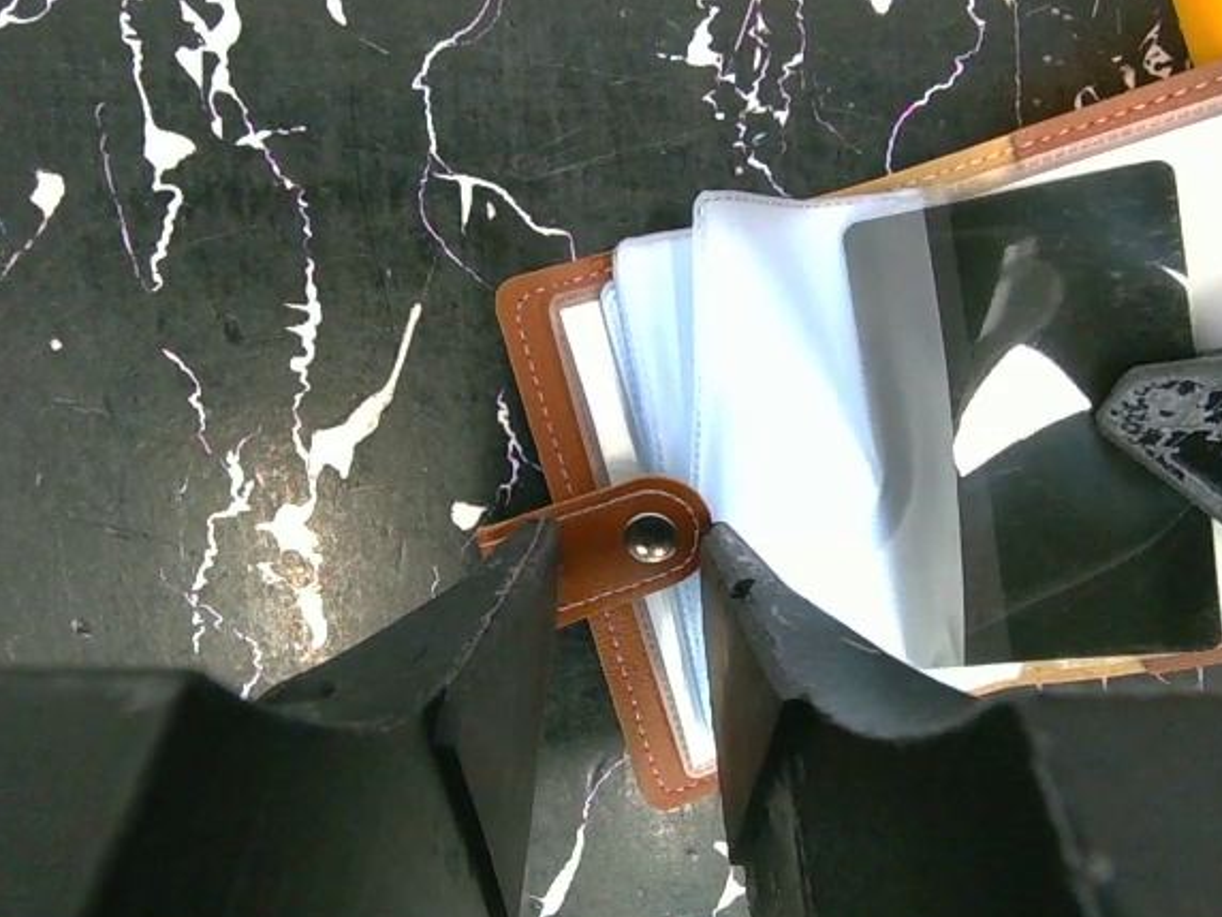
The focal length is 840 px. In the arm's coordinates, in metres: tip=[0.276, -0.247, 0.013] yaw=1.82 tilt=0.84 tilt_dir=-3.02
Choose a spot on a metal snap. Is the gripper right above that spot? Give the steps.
Metal snap: pixel (648, 535)
Going straight down, the gripper lands at: (624, 543)
Offset right in the picture ≈ 0.004 m
Offset up in the picture ≈ 0.002 m
Picture right, in the arm's axes = (cos(yaw), sin(yaw)) = (cos(1.82), sin(1.82)) = (-0.247, 0.969)
Picture up, in the arm's axes = (-sin(yaw), cos(yaw)) = (-0.969, -0.247)
Move = offset right × picture right + offset up × picture up = 0.004 × (-0.247, 0.969) + 0.002 × (-0.969, -0.247) = (-0.003, 0.003) m
Goal = tip + move = (0.276, -0.247) + (-0.003, 0.003) = (0.273, -0.244) m
Length of the move = √((-0.003)² + 0.003²) = 0.004 m
Lined up (within 0.02 m)? 0.004 < 0.02, so yes
